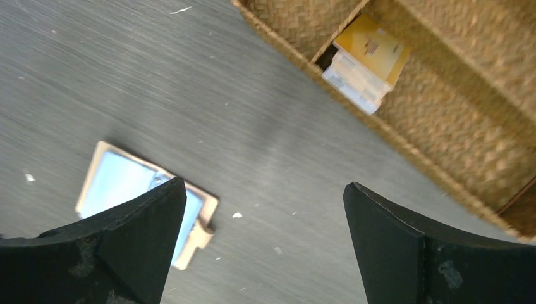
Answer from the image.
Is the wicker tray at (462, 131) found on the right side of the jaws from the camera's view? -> yes
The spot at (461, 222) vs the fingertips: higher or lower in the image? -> The spot at (461, 222) is lower in the image.
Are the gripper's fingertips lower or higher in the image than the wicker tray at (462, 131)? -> The gripper's fingertips are lower in the image.
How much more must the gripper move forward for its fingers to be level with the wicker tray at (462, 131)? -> It's 0.116 meters.
